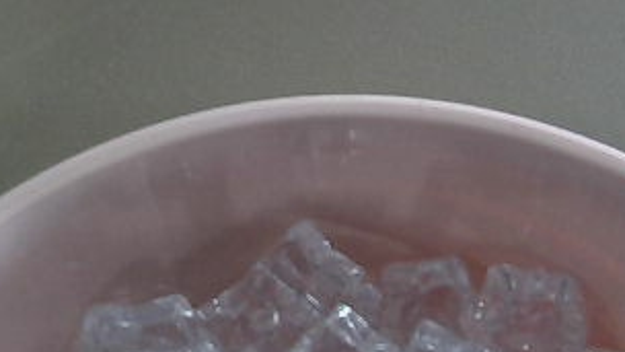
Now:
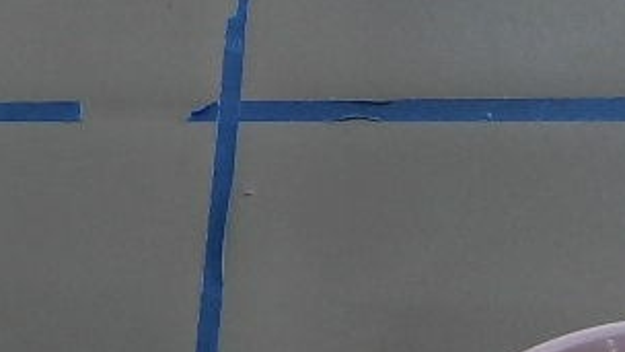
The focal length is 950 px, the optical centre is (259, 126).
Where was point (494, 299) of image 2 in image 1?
[139, 99]
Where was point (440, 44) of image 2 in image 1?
out of view
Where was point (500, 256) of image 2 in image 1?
[152, 35]
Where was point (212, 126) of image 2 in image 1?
out of view
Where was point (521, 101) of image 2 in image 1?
out of view
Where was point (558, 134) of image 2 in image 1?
out of view
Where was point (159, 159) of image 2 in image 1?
out of view
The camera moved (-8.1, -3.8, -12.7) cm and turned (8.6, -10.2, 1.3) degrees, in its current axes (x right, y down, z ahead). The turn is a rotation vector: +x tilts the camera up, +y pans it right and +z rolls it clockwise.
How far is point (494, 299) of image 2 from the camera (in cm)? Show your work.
In image 1: (139, 99)
Lens distortion: small
With the camera's turn undone = (139, 99) rotated by (-8.6, 10.2, -1.3) degrees = (310, 243)
Parallax in x = 310 - 494 = -184 px
Pixels from centre = 310 - 259 = 51 px
Depth = (focal length × move right - pixels from centre × move ahead) / parallax = (950 × (-8.1) - 51 × (-12.7)) / (-184) = (-7695 - (-647.7)) / (-184) = -7047.3 / (-184) = 38.3 cm
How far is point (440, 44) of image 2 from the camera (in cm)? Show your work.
In image 1: out of view, so can't triangulate
Depth by eye ≈ 41.6 cm
